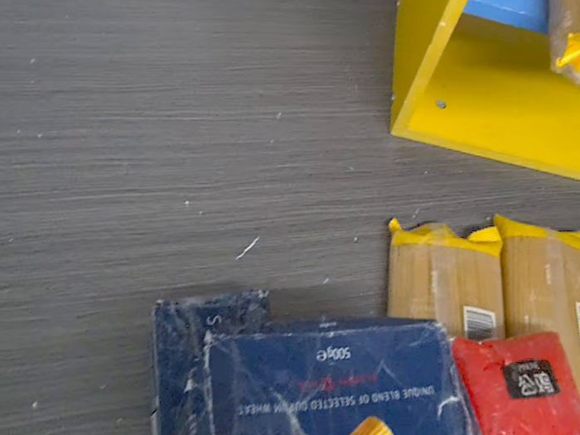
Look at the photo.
Prompt: Along the camera's optical axis, how much farther is the surface at <456, 189> than the surface at <298, 367>? Answer in cm. Format: JSON
Response: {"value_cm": 17.9}

Prompt: Hey, which is nearer the camera, the surface at <525, 277> or the surface at <200, 417>? Format: JSON
Response: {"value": "surface at <200, 417>"}

Prompt: Straight-line distance, the surface at <298, 367> to the surface at <59, 147>? Answer in cm. Format: JSON
Response: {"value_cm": 25.7}

Prompt: how far is it the surface at <200, 417> to the surface at <213, 248>
Answer in cm. Format: JSON
Response: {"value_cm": 16.2}

Prompt: What's the range from the camera to the surface at <553, 297>? Answer in cm. Format: JSON
Response: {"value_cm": 39.8}

Prompt: How far away does the surface at <213, 248> sit from the point where this was shot? Answer in cm. Format: JSON
Response: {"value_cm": 40.7}

Prompt: Is the surface at <59, 147> more distant from the camera than 90 cm? Format: JSON
Response: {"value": false}

